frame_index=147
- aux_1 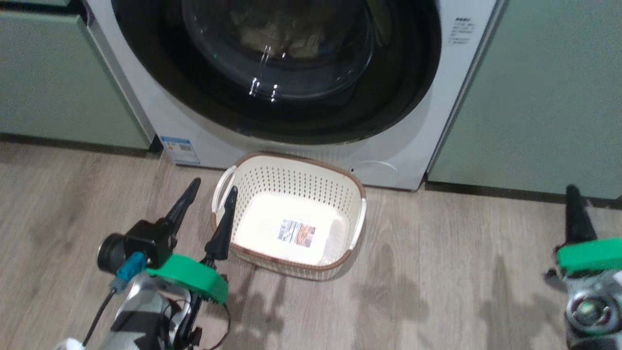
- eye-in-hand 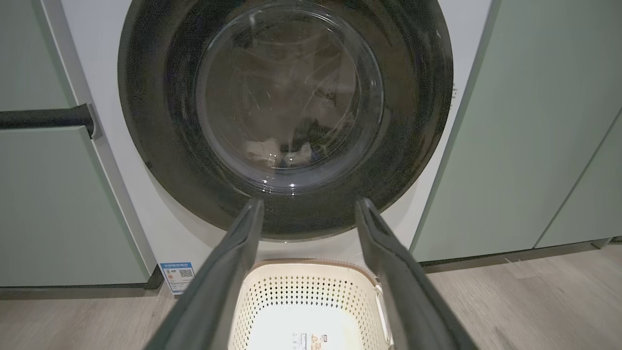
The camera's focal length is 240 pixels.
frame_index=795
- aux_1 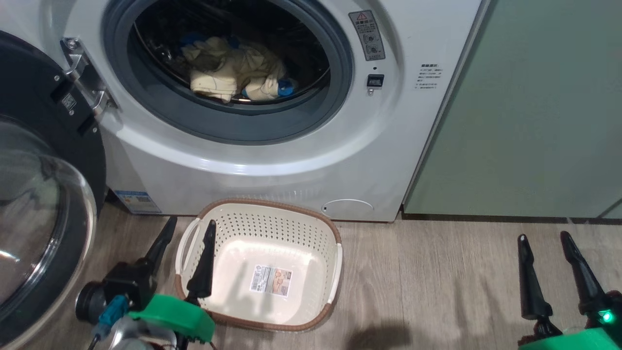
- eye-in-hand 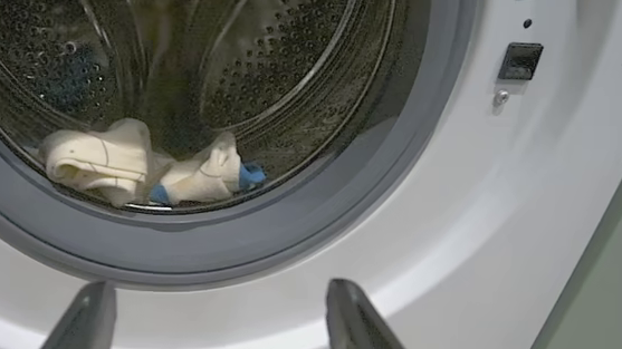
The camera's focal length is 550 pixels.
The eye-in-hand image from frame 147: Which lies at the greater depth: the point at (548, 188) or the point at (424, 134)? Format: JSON {"value": "point at (548, 188)"}
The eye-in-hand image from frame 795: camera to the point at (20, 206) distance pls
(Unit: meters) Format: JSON {"value_m": 0.343}
